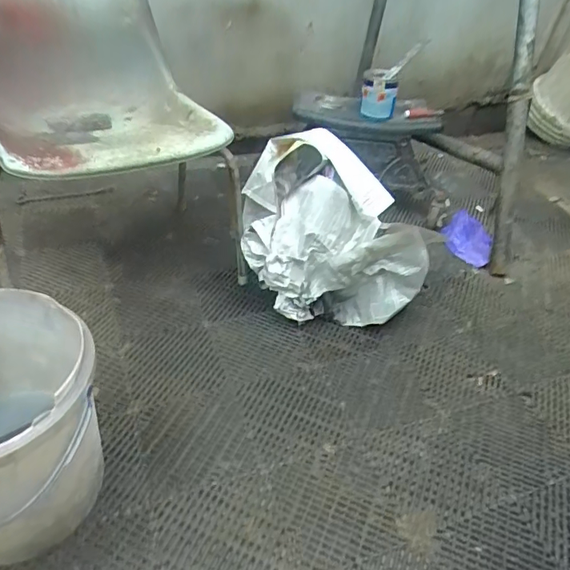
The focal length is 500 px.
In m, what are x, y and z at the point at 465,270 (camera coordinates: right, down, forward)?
(0.517, -0.040, 1.419)

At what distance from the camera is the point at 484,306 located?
132.2 cm

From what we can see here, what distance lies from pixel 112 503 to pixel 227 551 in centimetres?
20.9

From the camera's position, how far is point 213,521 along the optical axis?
82.1 cm

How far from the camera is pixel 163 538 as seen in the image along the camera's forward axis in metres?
0.792

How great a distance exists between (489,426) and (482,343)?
0.829 ft

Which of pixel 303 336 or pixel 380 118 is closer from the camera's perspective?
pixel 303 336

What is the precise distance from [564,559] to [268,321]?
2.385 feet

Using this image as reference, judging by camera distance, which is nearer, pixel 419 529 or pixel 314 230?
pixel 419 529

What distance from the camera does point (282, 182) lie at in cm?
108.1

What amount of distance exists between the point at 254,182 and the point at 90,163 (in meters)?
0.432

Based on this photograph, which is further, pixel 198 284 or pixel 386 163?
pixel 386 163

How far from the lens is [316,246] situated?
3.549ft

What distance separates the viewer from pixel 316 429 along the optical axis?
0.984m

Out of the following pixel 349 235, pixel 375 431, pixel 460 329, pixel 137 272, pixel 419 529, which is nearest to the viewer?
pixel 419 529

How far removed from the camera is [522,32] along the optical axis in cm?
115.9

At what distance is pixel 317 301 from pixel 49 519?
691mm

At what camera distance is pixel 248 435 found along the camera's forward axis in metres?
0.948

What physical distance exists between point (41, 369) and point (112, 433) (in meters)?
0.187

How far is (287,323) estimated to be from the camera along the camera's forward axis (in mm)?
1196

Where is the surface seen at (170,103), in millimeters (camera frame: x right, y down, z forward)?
(-267, -425, 1161)

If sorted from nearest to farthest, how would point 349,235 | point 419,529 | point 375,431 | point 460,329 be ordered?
point 419,529
point 375,431
point 349,235
point 460,329

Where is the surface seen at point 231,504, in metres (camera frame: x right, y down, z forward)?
(-0.091, 0.376, 0.849)
